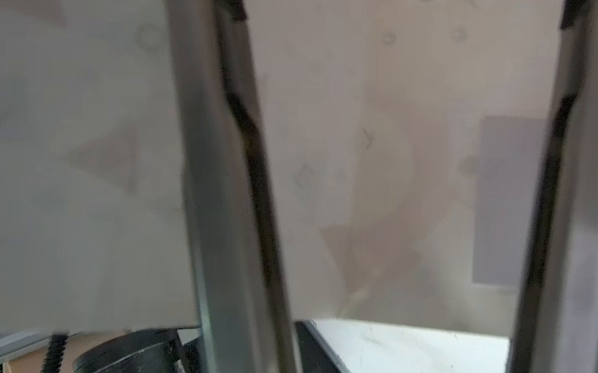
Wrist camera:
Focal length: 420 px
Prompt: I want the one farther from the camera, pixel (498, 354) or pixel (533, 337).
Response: pixel (498, 354)

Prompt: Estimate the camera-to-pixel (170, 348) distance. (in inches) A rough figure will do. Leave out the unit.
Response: 11

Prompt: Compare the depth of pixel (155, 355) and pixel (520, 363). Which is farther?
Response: pixel (155, 355)

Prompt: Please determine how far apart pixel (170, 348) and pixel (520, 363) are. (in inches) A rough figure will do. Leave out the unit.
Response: 10

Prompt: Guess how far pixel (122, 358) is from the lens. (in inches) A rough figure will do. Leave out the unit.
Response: 11

